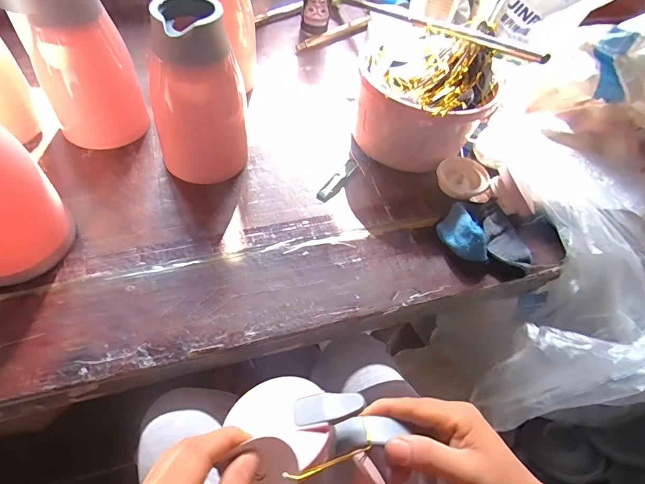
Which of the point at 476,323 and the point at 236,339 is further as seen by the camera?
the point at 476,323

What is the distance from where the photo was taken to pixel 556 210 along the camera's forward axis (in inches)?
23.70

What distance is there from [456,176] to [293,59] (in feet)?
1.459

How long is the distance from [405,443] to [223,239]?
34.9 cm

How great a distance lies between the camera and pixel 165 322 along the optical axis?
44.4 cm

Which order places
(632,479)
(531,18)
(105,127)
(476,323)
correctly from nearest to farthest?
(105,127) → (476,323) → (632,479) → (531,18)

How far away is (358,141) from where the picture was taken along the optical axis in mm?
672

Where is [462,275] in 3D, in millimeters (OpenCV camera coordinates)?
(195, 47, 551)

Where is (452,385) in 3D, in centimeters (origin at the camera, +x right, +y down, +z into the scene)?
(26.6, 29.6, 81.0)

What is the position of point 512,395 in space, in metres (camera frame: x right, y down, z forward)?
(0.272, 0.221, 0.572)

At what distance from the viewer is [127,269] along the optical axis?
476mm

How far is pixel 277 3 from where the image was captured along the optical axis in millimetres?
1025

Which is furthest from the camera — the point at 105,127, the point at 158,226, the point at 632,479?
the point at 632,479

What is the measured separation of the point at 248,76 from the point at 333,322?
524mm

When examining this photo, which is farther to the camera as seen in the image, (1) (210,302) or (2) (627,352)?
(2) (627,352)

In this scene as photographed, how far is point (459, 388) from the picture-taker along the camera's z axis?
2.641ft

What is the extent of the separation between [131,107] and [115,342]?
37.9cm

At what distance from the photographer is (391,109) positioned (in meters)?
0.563

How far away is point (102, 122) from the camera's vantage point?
1.891 feet

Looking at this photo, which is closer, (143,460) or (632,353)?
(143,460)

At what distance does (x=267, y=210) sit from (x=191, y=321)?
19.9 cm

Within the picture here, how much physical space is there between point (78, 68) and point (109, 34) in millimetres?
65

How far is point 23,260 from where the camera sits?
1.427ft
